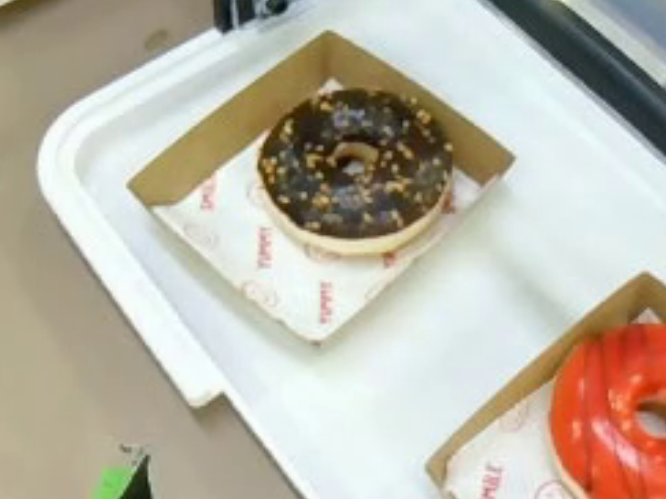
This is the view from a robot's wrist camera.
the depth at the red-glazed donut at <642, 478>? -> about 0.386 metres
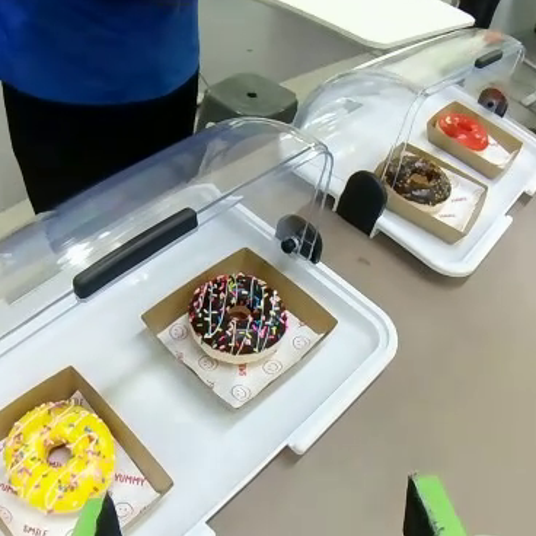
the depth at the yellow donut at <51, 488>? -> about 0.383 metres
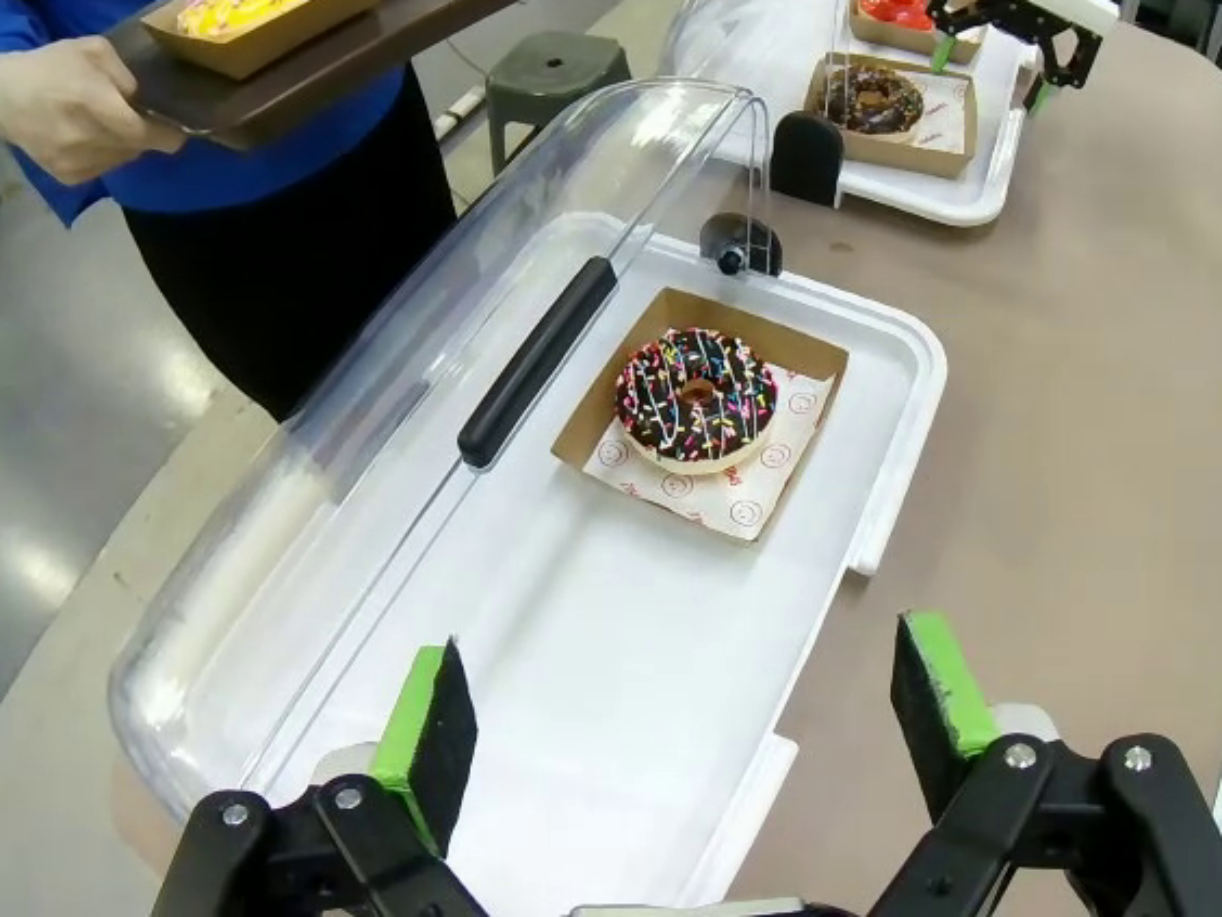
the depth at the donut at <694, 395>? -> about 0.447 metres
